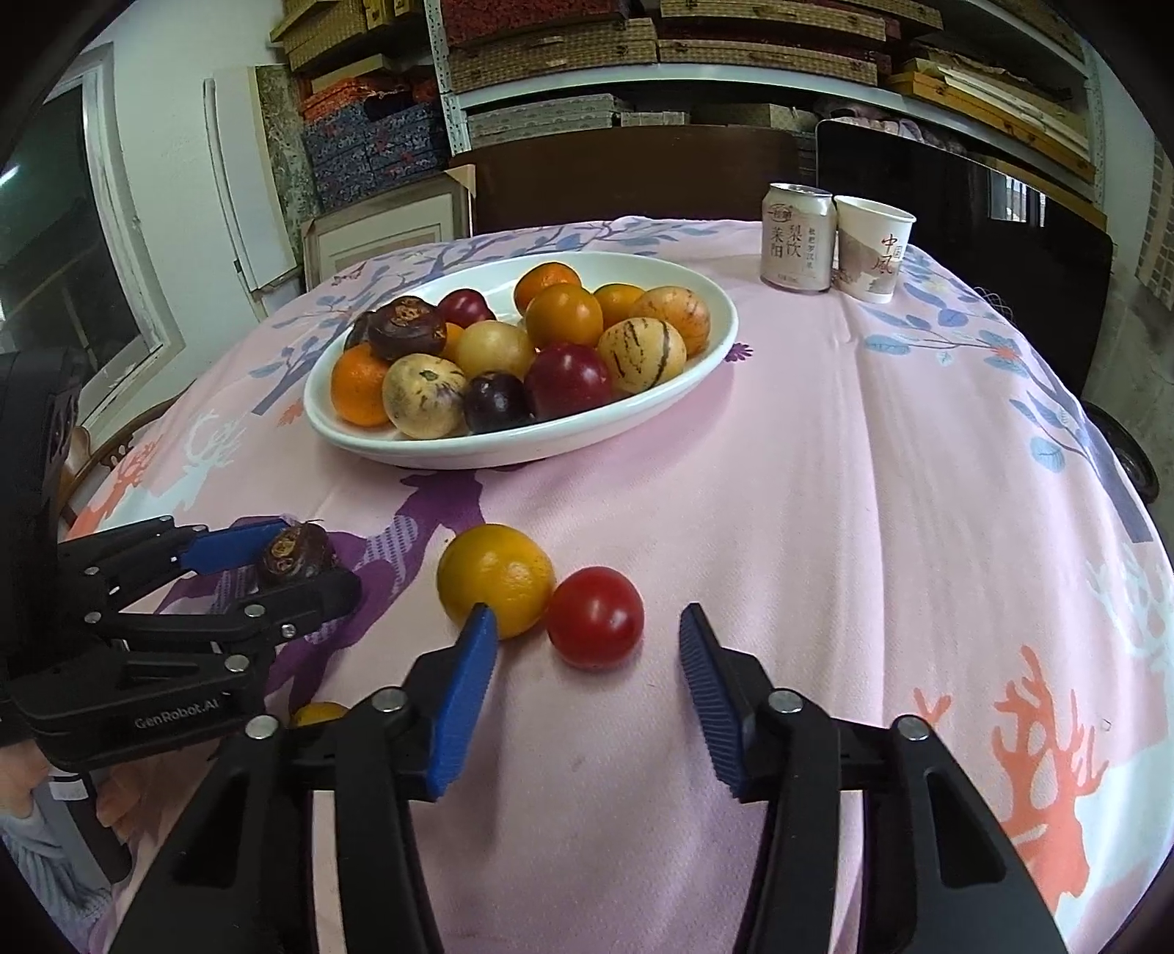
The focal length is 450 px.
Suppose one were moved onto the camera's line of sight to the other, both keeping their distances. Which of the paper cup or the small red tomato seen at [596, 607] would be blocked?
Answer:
the paper cup
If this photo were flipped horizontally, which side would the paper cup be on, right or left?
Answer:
left
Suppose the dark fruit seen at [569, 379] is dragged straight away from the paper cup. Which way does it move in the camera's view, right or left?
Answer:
left
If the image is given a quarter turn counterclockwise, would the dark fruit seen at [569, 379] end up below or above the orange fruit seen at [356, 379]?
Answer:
above
